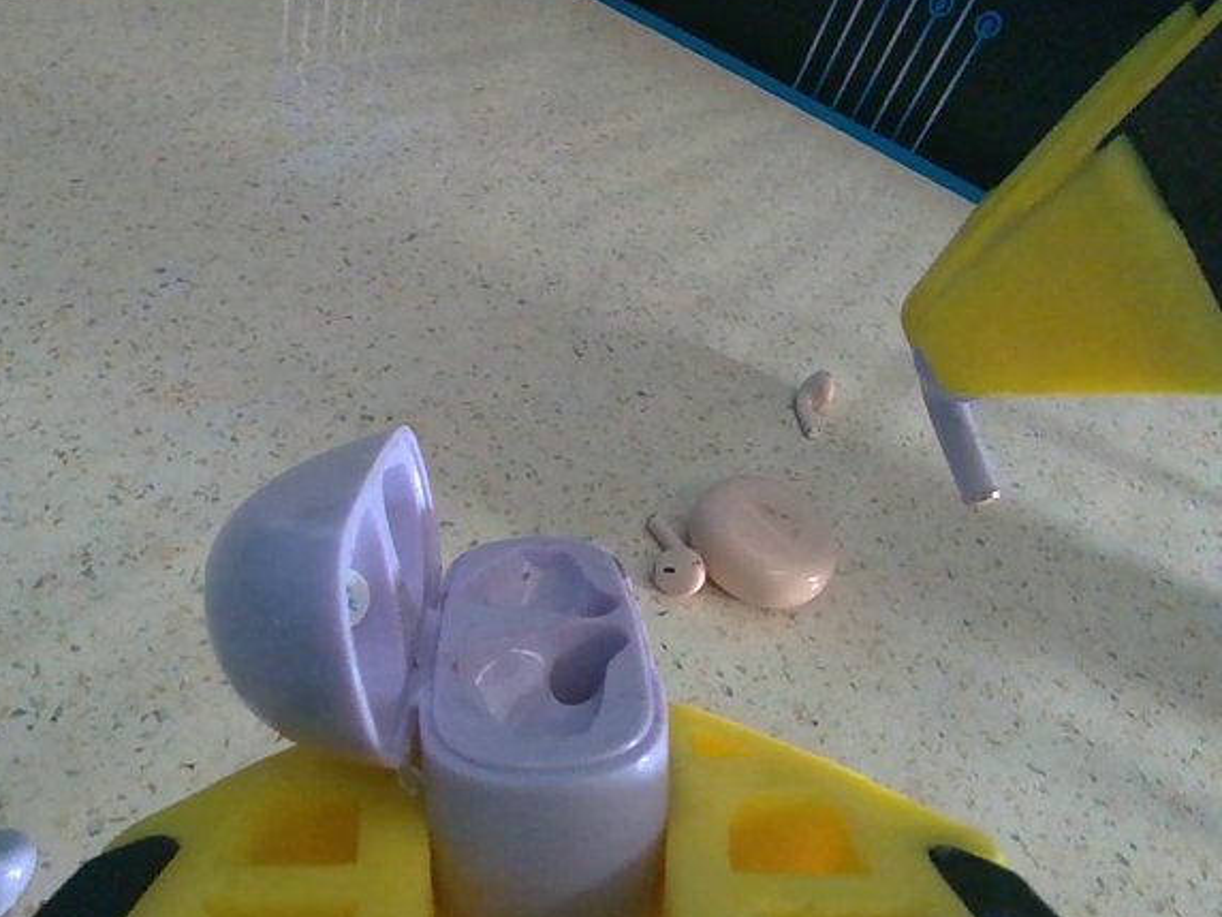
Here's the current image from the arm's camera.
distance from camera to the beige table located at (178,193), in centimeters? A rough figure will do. About 35 cm.
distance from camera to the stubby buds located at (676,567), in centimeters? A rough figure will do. About 26 cm.
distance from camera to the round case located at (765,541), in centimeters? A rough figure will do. About 27 cm.
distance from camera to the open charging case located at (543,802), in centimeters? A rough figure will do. About 6 cm.
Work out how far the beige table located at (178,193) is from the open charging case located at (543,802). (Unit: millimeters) About 359 mm.
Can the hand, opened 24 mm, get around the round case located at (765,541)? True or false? False.
